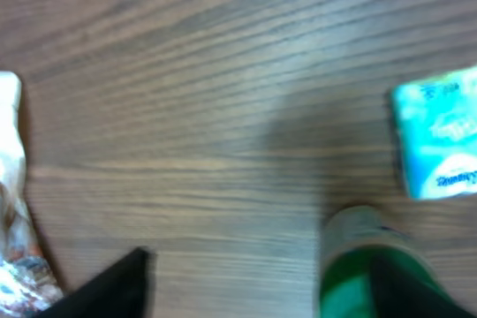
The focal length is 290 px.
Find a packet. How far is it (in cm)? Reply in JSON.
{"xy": [446, 104], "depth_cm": 16.3}
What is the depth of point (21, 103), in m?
0.24
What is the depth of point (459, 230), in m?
0.20
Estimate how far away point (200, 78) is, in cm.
21.0
